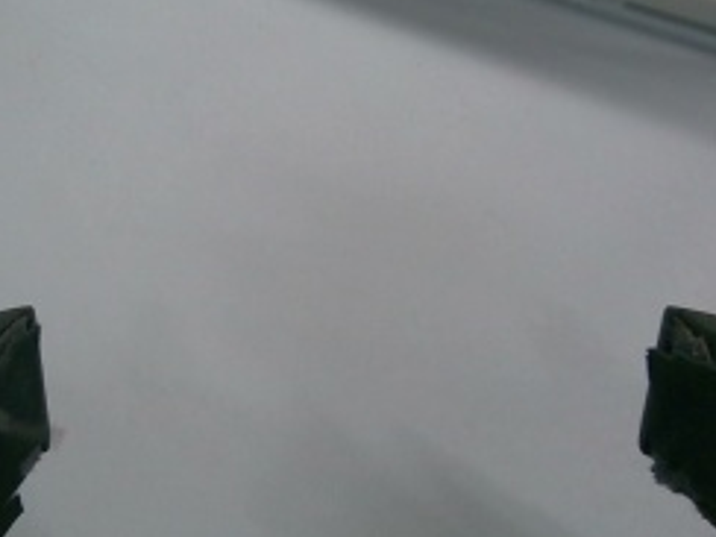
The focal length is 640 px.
Query: Estimate the distance from the camera to the point at x=655, y=171.
Result: 187 millimeters
Query: the point at x=286, y=168 or the point at x=676, y=371 nearer to camera
Result: The point at x=676, y=371
Query: How far does the camera sit from the point at x=77, y=148?
Result: 192 millimeters
Query: Please report the distance between the lens and the point at x=380, y=239.
Result: 172 millimeters
Query: The point at x=526, y=482 — depth?
Result: 134 millimeters
Query: Depth reading at the point at x=708, y=400?
Result: 80 millimeters
